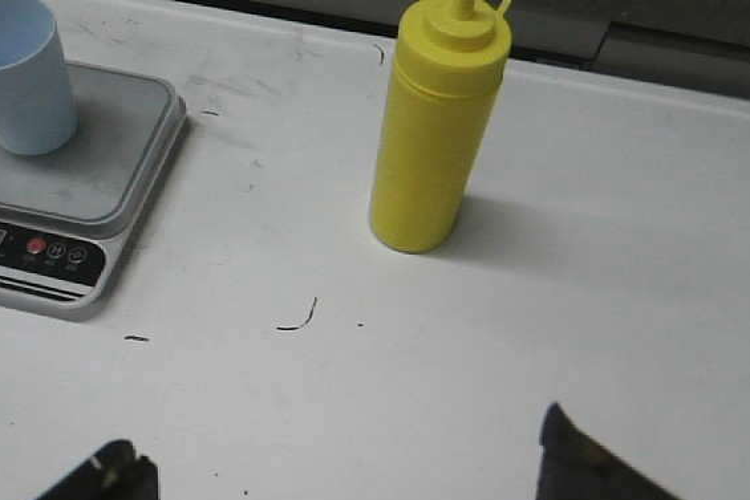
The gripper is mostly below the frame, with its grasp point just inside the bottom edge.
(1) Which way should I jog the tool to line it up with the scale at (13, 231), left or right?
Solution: left
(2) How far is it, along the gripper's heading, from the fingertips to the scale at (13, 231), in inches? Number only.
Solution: 12.9
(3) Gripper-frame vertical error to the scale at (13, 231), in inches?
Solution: down by 1.5
